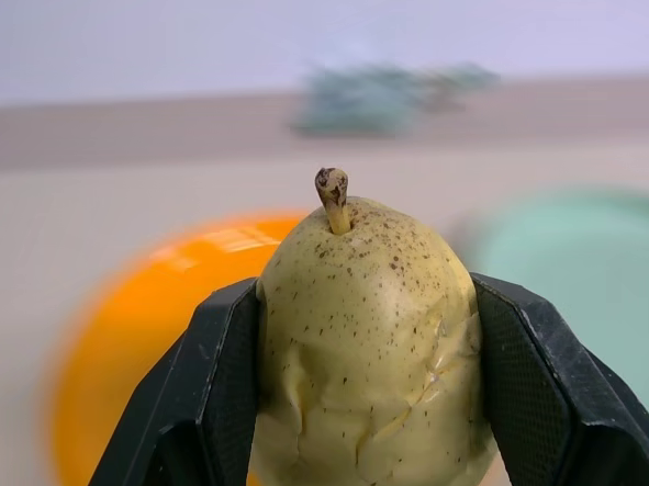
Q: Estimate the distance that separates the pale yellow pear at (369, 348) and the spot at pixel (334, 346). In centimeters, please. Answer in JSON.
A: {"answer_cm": 0.6}
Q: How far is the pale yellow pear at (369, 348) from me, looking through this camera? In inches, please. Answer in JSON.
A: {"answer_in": 2.9}
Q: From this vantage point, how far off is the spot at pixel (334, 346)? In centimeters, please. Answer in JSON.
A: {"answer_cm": 7.5}
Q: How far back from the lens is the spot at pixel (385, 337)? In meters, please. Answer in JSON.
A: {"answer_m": 0.074}
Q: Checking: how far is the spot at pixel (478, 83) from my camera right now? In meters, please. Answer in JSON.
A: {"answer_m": 0.536}
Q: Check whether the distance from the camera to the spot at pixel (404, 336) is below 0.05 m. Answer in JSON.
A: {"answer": false}
